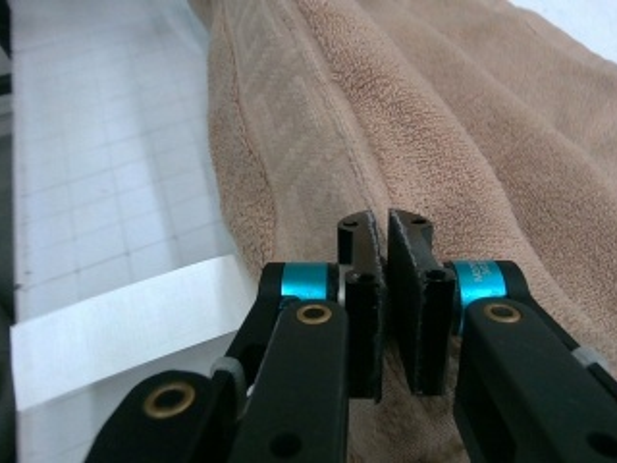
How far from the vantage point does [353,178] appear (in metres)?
0.138

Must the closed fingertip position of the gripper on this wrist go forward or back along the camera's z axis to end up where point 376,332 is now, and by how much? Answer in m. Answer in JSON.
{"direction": "back", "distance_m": 0.030}

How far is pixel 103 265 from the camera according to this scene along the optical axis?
0.206 metres

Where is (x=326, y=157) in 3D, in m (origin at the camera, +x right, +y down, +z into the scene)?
(0.007, -0.027, 0.150)

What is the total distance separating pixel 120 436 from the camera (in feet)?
0.165

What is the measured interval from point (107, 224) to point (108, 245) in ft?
0.044

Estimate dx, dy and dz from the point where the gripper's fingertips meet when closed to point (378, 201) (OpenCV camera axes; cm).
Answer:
(0.7, -1.6, 2.5)

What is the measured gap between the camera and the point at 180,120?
0.843ft

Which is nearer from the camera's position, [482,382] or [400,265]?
[482,382]

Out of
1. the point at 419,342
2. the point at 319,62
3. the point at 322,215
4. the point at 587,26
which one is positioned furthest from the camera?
the point at 587,26

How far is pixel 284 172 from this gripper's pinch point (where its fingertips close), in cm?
6.9

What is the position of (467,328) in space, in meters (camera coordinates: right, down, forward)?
(0.027, 0.016, 0.069)

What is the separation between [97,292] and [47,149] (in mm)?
107

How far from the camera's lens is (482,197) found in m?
0.159

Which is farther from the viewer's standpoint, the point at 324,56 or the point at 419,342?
the point at 324,56

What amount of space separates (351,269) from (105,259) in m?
0.157

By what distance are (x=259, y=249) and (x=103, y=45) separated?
23.0 centimetres

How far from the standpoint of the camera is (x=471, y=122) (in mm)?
220

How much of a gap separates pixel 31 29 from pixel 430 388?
376 millimetres

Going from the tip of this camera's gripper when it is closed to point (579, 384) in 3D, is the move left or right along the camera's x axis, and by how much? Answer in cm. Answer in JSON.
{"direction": "right", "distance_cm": 1.8}

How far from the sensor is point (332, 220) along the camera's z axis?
141mm

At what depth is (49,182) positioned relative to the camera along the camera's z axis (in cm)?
23.7

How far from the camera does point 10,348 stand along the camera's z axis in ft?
0.909

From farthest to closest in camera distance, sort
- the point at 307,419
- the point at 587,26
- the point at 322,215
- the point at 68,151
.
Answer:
the point at 587,26, the point at 68,151, the point at 322,215, the point at 307,419

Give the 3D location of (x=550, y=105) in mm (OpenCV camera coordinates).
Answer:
(146, -76, 243)

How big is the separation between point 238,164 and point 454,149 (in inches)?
3.61
